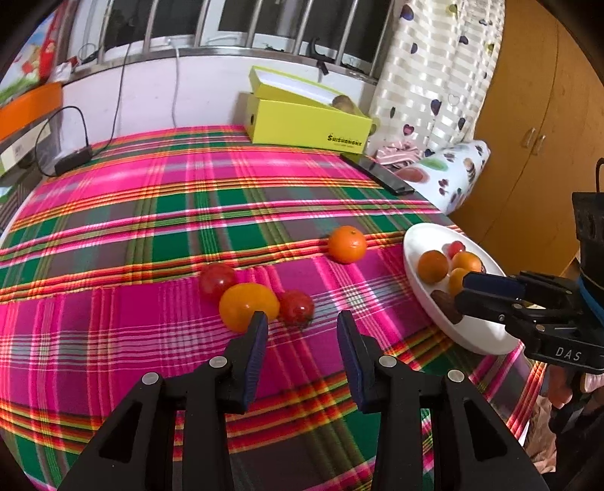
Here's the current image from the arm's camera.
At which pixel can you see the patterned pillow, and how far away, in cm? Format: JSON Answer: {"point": [449, 174], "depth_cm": 54}
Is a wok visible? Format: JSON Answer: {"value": false}
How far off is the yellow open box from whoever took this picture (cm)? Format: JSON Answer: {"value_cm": 41}
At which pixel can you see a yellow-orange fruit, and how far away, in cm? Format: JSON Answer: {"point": [247, 305], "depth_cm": 14}
